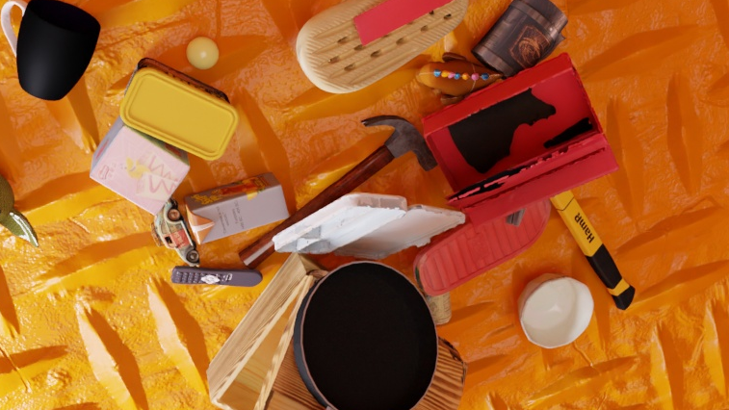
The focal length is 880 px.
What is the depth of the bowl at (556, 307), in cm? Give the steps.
Endpoints: (518, 310), (593, 310)
Physical size ≈ 11.4 cm
Apparent size = 593 - 518 = 75 px
Distance from the camera = focal length · physical size / apparent size = 880 · 11.4 / 75 = 133.8 cm
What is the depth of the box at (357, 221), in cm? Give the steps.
Endpoints: (274, 242), (464, 215)
Physical size ≈ 25.0 cm
Apparent size = √((464 - 274)² + (242 - 215)²) = 192 px
Distance from the camera = focal length · physical size / apparent size = 880 · 25.0 / 192 = 114.6 cm
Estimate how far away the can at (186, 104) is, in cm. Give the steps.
Endpoints: (127, 85), (234, 134)
Physical size ≈ 14.4 cm
Apparent size = √((234 - 127)² + (134 - 85)²) = 118 px
Distance from the camera = focal length · physical size / apparent size = 880 · 14.4 / 118 = 107.4 cm
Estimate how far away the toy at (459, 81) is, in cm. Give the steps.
Endpoints: (416, 75), (502, 78)
Physical size ≈ 11.3 cm
Apparent size = √((502 - 416)² + (78 - 75)²) = 86 px
Distance from the camera = focal length · physical size / apparent size = 880 · 11.3 / 86 = 115.6 cm
